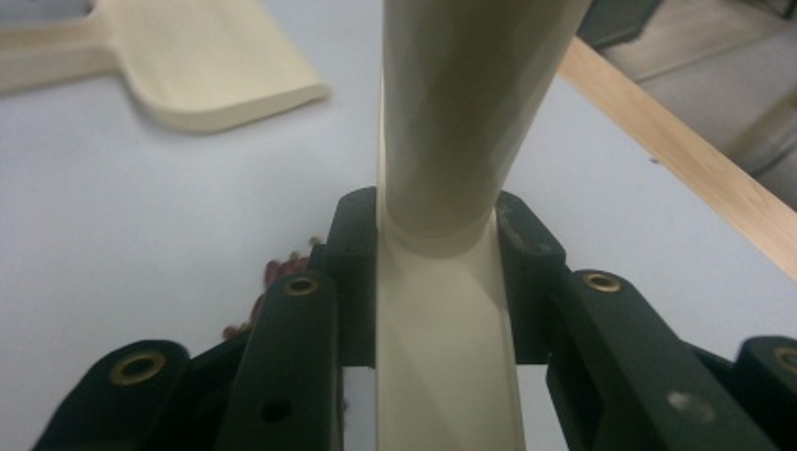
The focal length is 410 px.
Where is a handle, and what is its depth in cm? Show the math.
Location: (51, 53)
Edge pixels: (48, 26), (59, 79)
Apparent size = √((59 − 48)² + (79 − 26)²) = 54 px
Real size ≈ 2.9 cm
Distance = focal length × real size / apparent size = 410 × 2.9 / 54 = 22.0 cm
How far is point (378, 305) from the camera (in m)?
0.082
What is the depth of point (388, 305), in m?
0.083
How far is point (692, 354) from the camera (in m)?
0.057
